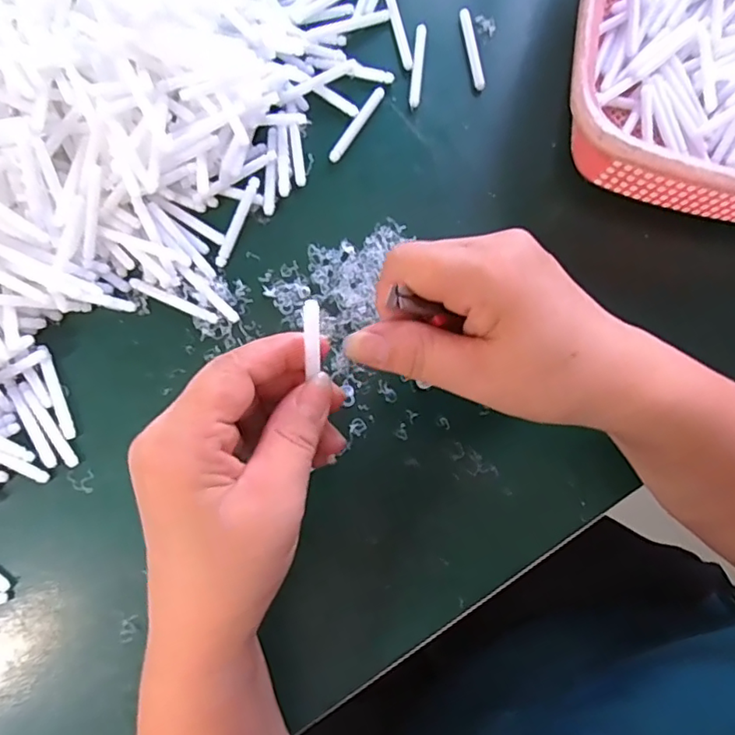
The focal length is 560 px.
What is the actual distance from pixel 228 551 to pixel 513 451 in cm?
18.4

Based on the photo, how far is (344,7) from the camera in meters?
0.375

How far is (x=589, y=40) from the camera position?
289 millimetres

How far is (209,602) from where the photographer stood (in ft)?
0.675

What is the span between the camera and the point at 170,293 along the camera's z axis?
33.9 cm

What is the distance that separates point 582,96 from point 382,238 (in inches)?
5.19

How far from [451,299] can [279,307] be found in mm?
145

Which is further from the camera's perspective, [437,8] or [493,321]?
[437,8]

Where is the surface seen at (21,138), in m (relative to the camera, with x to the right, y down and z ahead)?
(-0.190, -0.126, 0.306)

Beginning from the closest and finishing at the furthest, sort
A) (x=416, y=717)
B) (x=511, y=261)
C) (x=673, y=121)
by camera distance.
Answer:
(x=511, y=261) < (x=673, y=121) < (x=416, y=717)

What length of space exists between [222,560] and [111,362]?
183mm

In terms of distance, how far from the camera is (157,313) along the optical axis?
1.116ft

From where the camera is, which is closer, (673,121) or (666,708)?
(666,708)

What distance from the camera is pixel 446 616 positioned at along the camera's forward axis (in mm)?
307

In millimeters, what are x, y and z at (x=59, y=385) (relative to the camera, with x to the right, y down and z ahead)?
(-183, 11, 331)

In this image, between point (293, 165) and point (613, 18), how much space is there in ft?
0.754

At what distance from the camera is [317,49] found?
1.201 feet

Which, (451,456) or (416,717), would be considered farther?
(416,717)

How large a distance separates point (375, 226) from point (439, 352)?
15.0 centimetres

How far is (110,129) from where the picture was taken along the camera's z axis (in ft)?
1.057

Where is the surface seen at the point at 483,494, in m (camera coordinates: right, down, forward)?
(0.067, 0.074, 0.324)

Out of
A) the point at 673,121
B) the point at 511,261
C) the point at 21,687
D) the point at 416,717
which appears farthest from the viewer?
the point at 416,717

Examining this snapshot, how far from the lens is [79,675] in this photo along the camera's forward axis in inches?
11.92
